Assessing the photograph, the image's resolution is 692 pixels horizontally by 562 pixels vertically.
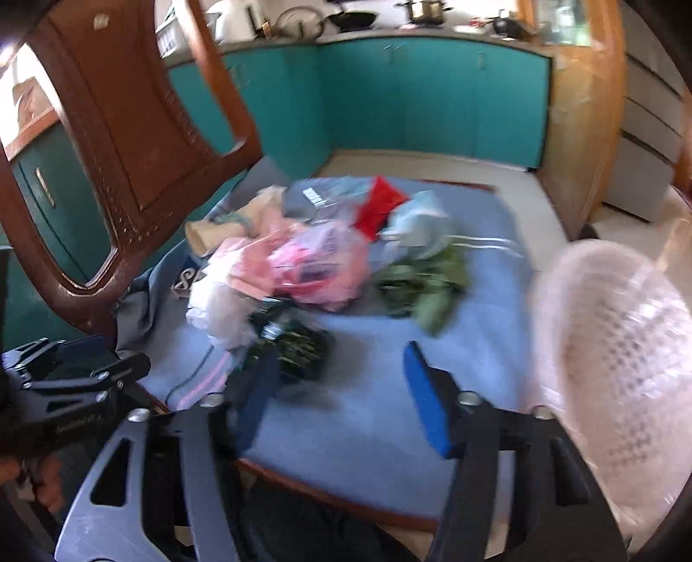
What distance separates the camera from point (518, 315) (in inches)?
7.48

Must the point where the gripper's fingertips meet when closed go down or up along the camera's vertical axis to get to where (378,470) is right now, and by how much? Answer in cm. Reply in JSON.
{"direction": "down", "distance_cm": 8.4}

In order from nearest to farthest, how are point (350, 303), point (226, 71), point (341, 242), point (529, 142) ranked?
point (341, 242)
point (350, 303)
point (226, 71)
point (529, 142)

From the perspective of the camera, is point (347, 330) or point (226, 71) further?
point (226, 71)

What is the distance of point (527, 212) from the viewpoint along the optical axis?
98.2 centimetres

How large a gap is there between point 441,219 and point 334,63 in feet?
4.756

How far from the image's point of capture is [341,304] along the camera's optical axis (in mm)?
232

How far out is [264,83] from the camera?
79.9 cm

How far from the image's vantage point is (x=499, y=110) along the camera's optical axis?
3.356 ft

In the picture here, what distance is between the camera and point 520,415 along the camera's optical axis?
6.5cm

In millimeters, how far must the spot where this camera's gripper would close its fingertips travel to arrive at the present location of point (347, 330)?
91

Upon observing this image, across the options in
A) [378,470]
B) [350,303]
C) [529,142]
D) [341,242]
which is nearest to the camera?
[378,470]

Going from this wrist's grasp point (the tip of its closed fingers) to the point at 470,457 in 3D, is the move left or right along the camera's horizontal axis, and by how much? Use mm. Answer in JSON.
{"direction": "right", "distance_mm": 31}

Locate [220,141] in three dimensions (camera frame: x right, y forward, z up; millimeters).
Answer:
(-386, 696, 440)

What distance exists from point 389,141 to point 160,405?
1612 millimetres

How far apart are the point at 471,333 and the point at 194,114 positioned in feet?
2.723

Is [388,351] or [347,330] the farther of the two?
[347,330]

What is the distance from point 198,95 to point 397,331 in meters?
0.818

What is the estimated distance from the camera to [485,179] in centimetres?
119.5

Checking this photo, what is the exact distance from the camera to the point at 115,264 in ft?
0.703

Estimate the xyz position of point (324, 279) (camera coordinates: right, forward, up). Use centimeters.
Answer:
(-1.4, 21.1, 0.1)

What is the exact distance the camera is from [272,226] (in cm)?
26.3

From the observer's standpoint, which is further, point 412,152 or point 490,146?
point 412,152

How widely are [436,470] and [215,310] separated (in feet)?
0.645

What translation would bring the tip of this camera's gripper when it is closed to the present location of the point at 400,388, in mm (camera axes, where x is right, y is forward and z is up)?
(40, 47, -41)

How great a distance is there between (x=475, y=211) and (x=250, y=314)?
279 mm

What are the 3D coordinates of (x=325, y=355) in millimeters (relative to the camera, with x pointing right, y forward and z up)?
(-12, 183, -53)
